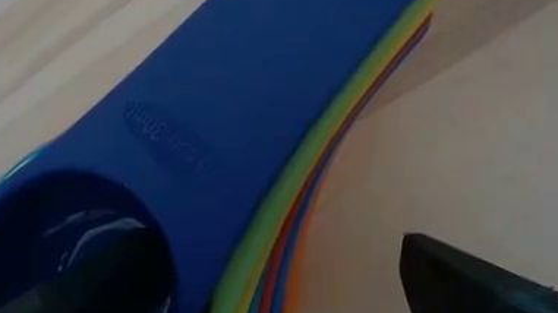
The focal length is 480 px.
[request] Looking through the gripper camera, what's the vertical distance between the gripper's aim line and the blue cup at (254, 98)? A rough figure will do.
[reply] Up: 4 cm
